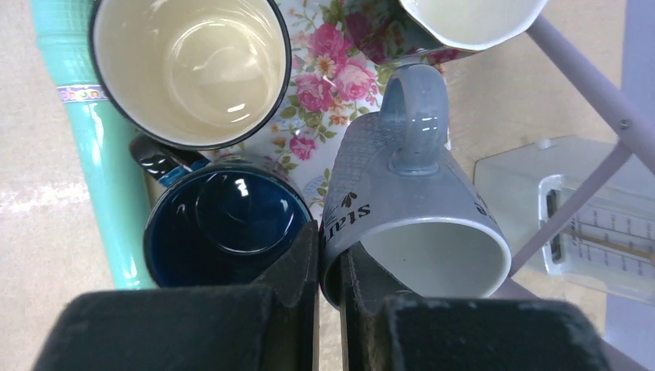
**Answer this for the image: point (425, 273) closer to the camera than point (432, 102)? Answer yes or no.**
no

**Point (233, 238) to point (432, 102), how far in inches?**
roughly 8.0 inches

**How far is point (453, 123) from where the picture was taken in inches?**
roughly 11.0 inches

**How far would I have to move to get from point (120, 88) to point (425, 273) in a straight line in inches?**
roughly 6.4 inches

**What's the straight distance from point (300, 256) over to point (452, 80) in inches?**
roughly 9.0 inches

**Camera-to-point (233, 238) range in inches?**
roughly 10.1 inches

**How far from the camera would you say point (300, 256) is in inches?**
roughly 4.0 inches

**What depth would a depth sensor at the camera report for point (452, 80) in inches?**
roughly 10.7 inches

